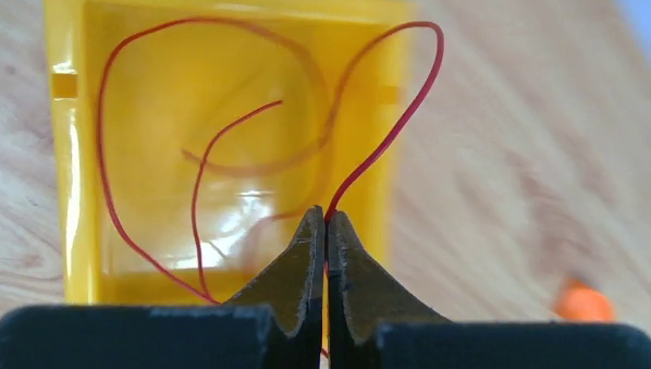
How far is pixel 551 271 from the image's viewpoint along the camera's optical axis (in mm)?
363

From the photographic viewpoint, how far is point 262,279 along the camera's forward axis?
0.093 meters

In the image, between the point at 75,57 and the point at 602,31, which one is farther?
the point at 602,31

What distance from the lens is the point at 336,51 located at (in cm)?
24.2

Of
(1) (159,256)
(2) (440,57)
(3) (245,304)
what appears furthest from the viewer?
(2) (440,57)

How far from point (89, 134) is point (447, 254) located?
0.240 m

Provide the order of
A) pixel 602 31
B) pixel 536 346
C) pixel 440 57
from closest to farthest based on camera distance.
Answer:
pixel 536 346 → pixel 440 57 → pixel 602 31

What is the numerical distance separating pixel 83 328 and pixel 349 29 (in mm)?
153

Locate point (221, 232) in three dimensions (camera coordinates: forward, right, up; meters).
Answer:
(0.249, -0.055, -0.025)

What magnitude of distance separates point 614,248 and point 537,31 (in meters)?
0.206

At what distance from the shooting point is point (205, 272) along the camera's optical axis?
252 mm

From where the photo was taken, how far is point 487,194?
31.6cm

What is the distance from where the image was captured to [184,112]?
224 mm

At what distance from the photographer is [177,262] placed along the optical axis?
0.802 ft

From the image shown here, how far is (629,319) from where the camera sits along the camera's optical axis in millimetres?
424

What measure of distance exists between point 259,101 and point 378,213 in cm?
8.7

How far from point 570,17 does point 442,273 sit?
0.189 m

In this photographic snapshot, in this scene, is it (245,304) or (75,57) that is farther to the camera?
(75,57)

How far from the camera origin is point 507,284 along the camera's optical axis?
0.349 m

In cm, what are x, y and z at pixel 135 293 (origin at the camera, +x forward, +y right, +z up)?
(23.9, -9.5, -5.5)

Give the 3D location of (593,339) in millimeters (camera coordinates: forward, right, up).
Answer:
(34, 20, -11)

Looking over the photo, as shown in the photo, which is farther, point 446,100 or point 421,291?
point 421,291

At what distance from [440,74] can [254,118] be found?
0.115 meters
